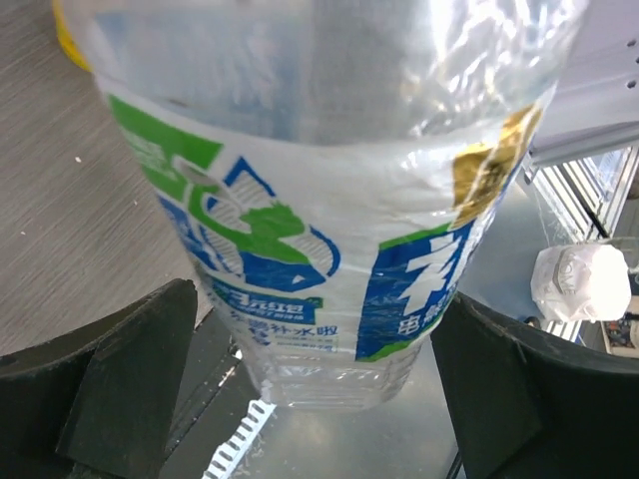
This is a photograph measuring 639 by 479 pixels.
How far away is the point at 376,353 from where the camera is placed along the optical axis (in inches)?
4.09

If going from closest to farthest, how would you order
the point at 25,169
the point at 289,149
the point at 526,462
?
1. the point at 289,149
2. the point at 526,462
3. the point at 25,169

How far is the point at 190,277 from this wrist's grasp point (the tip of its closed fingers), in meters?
0.289

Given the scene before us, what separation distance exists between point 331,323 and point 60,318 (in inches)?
13.83

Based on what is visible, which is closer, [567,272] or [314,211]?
[314,211]

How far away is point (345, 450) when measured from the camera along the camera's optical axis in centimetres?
47.7

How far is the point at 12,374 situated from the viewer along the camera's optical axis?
0.208 ft

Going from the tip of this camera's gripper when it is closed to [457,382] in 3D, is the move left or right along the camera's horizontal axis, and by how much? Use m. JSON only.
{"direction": "right", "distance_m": 0.045}

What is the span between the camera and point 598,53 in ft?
1.795

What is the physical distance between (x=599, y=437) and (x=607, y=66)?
63.8 cm

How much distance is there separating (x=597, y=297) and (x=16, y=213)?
0.761 meters

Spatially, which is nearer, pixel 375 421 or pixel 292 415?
pixel 292 415

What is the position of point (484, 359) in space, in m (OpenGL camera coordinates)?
(0.042, -0.030, -0.099)

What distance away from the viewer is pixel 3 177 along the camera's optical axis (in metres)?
0.333

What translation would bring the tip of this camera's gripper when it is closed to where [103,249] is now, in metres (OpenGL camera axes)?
(-0.201, 0.010, -0.217)

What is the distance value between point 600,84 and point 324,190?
637 millimetres

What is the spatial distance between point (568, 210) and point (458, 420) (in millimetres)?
815

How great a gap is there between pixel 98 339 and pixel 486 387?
3.71 inches

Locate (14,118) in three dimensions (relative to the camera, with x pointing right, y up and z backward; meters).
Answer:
(-0.269, 0.108, -0.340)

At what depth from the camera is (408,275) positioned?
71 millimetres

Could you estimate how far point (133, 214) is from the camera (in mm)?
382

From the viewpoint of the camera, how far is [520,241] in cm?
69.2

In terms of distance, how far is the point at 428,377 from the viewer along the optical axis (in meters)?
0.553

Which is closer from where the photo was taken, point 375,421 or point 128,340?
point 128,340

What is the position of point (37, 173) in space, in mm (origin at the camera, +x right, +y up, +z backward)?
(-252, 61, -345)

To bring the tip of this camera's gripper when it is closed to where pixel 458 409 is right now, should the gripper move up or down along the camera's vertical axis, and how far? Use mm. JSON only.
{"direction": "down", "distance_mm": 32}

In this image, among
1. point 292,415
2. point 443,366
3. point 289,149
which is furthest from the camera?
point 292,415
